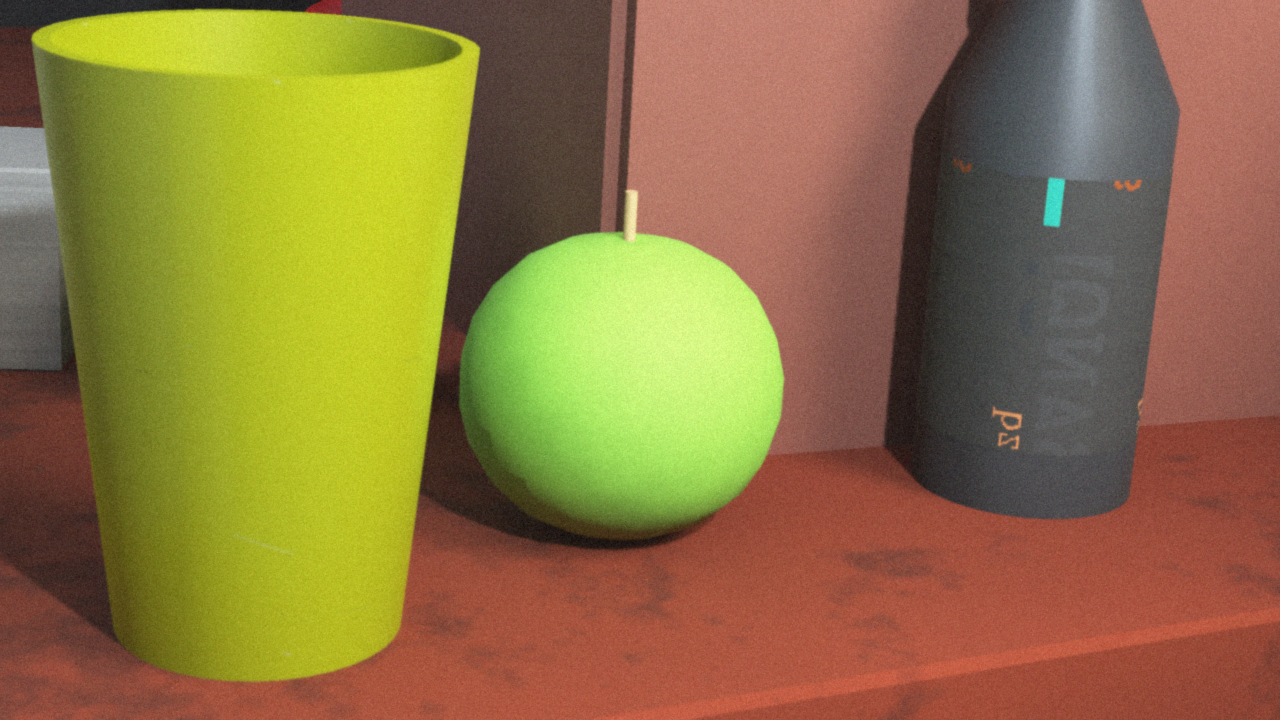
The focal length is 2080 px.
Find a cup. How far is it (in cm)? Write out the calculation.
Position in the image: (255, 316)
Edges: (74, 345), (438, 345)
Apparent span = 438 - 74 = 364 px
True span ≈ 6.2 cm
Distance = focal length * true span / apparent span = 2080 * 6.2 / 364 = 35.4 cm
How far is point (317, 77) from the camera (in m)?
0.325
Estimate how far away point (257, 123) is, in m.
0.324
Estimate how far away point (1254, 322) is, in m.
0.531
